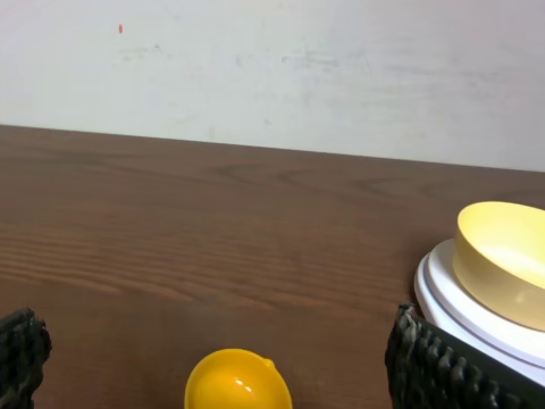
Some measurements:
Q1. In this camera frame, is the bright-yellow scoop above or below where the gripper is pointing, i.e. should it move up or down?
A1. Down.

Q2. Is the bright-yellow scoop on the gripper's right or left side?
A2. Right.

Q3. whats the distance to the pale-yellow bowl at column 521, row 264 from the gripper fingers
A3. Around 33.8 cm.

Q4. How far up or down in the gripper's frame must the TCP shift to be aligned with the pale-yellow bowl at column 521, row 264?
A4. Down 11.1 cm.

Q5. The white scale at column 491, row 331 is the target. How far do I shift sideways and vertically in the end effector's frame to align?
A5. Right 19.9 cm; down 12.9 cm.

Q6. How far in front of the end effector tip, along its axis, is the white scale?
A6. Around 13.0 cm.

